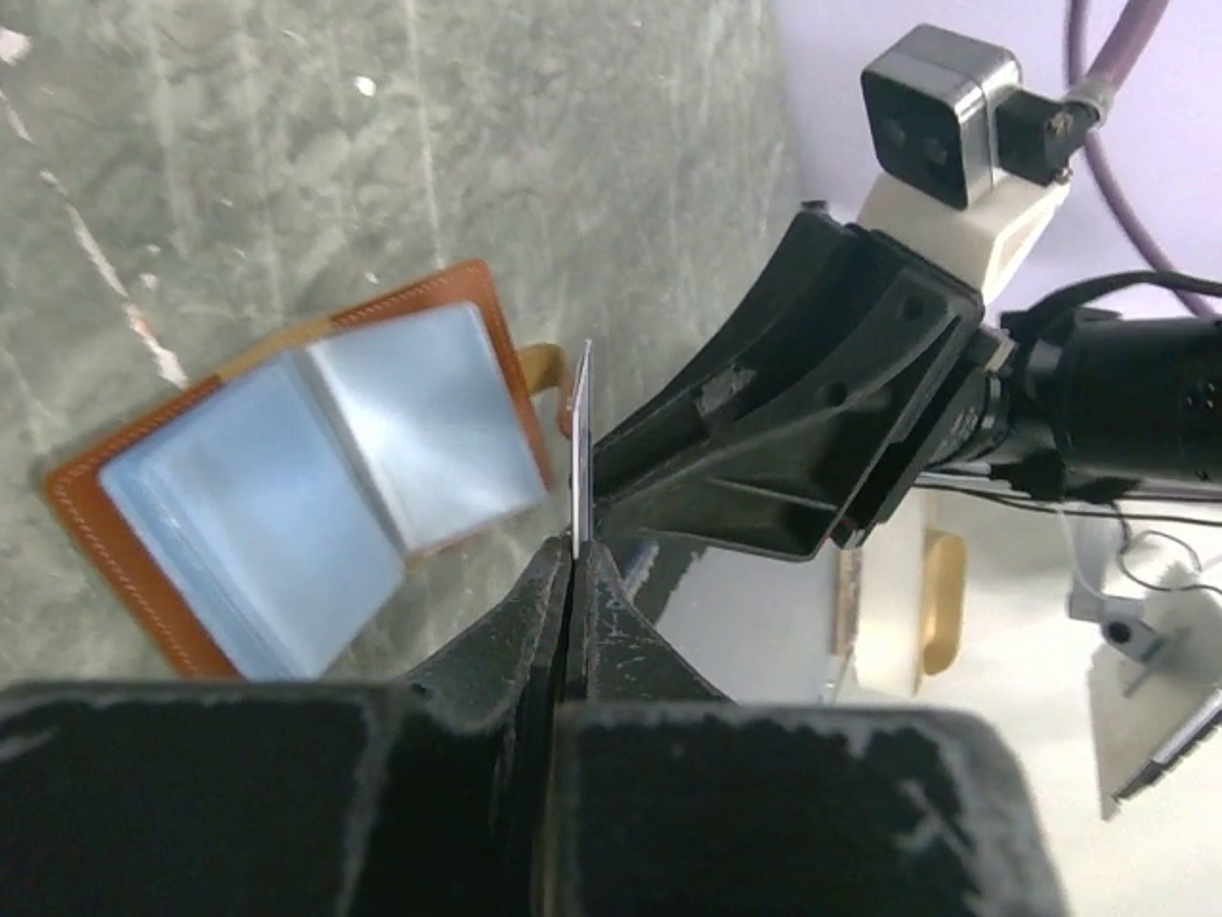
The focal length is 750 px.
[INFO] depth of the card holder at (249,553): 22.5 cm
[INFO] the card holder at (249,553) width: 9.5 cm
